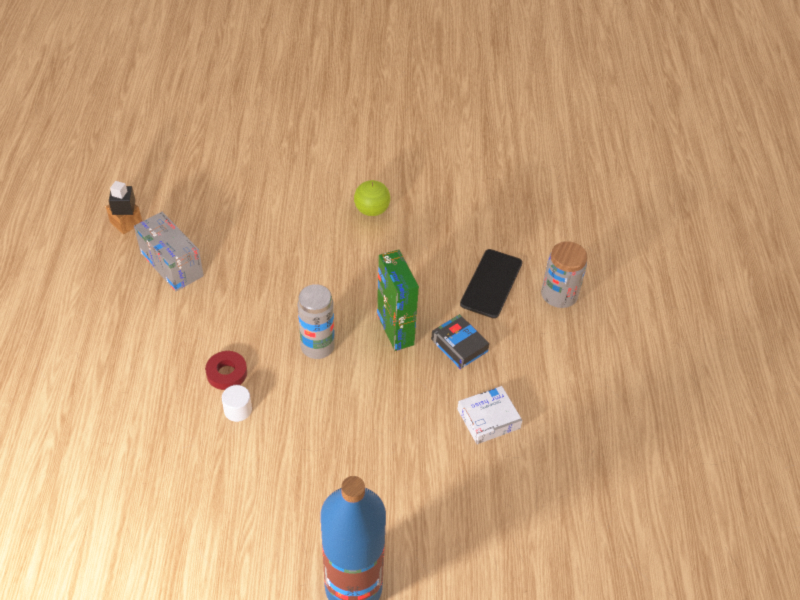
Prompt: Please compare the bottle at (353, 542) and the cylinder at (236, 403) and say which is nearer to the camera.
A: the bottle
B: the cylinder
Response: A

Prompt: For the log: distance between the bottle at (353, 542) and the box at (489, 415)?
A: 0.31 m
B: 0.21 m
C: 0.66 m
D: 0.45 m
Response: D

Prompt: does the box at (489, 415) sit closer to the lens than the spot at pixel (502, 239) does
A: No
B: Yes
Response: B

